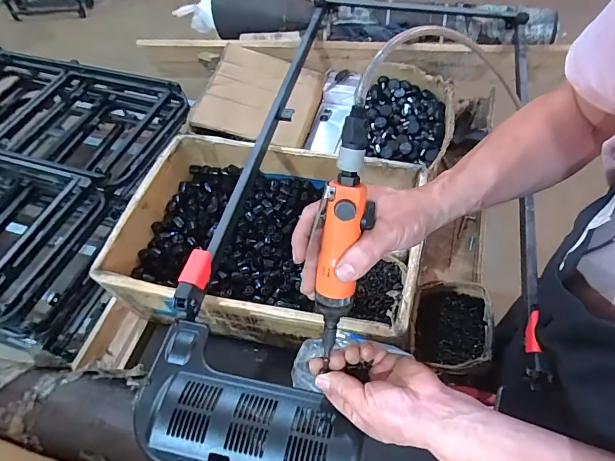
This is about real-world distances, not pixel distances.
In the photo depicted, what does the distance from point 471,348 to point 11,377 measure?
2.326 ft

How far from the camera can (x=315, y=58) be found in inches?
39.62

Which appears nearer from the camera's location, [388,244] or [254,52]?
[388,244]

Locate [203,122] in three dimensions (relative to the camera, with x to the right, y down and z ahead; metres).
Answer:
(-0.230, -0.244, 0.948)

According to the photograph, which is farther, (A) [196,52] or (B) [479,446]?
(A) [196,52]

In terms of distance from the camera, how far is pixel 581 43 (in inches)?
14.64

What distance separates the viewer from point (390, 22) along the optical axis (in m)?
0.989

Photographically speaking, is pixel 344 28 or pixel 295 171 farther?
pixel 344 28

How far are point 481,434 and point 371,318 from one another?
360mm

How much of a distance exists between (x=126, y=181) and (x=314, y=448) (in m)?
1.287

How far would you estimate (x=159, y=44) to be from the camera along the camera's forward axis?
3.648 ft

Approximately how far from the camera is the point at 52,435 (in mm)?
564

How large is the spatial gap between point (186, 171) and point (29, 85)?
69.41 inches

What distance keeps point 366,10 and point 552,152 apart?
2.489 ft

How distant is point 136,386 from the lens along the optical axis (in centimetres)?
58.3

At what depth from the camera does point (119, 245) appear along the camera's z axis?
2.539 feet

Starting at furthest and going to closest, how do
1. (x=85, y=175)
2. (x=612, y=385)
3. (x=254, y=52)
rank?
1. (x=85, y=175)
2. (x=254, y=52)
3. (x=612, y=385)

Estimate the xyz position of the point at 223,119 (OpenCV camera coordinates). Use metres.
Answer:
(-0.189, -0.253, 0.955)

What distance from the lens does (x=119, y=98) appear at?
6.224ft

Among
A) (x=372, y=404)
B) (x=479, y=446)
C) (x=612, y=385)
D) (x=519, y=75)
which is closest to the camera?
(x=612, y=385)

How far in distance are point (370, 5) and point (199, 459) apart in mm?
1010

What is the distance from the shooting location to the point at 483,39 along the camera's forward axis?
3.212ft

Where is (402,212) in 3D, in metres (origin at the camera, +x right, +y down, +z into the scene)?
(0.094, -0.018, 0.397)
